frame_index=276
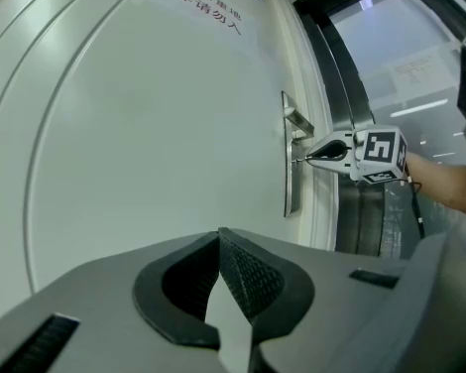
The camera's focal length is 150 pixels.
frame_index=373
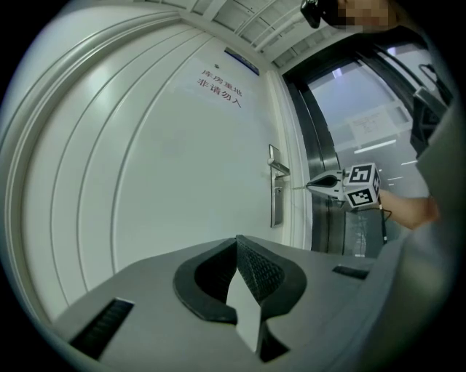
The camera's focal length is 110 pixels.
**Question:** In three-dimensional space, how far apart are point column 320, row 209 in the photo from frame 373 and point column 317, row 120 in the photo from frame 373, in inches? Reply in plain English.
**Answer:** The distance of point column 320, row 209 in the photo from frame 373 from point column 317, row 120 in the photo from frame 373 is about 28.8 inches.

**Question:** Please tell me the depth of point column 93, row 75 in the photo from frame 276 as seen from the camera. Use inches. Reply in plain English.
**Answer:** Along the camera's viewing axis, point column 93, row 75 in the photo from frame 276 is 4.0 inches out.

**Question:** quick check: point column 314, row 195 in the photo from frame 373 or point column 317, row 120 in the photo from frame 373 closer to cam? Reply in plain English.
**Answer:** Comparing how far point column 314, row 195 in the photo from frame 373 and point column 317, row 120 in the photo from frame 373 are from the camera, the nearer is point column 314, row 195 in the photo from frame 373.

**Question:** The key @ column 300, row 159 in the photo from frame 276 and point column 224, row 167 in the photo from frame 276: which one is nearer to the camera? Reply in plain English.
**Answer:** Of the key @ column 300, row 159 in the photo from frame 276 and point column 224, row 167 in the photo from frame 276, the camera is closer to point column 224, row 167 in the photo from frame 276.

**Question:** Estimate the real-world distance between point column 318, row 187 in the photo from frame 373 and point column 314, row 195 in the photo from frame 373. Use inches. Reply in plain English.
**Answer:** The distance of point column 318, row 187 in the photo from frame 373 from point column 314, row 195 in the photo from frame 373 is about 15.7 inches.

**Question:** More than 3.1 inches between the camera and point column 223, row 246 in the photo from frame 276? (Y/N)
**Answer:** Y

